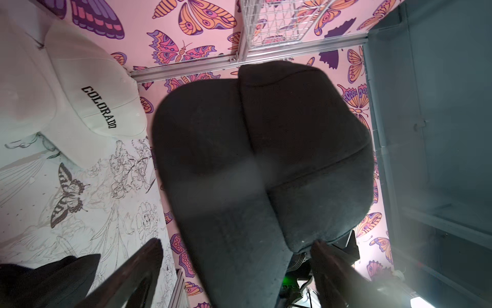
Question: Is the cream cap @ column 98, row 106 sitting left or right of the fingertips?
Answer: left

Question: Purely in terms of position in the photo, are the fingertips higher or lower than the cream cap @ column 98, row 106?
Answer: Lower.

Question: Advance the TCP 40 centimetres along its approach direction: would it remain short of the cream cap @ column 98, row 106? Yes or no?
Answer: No.

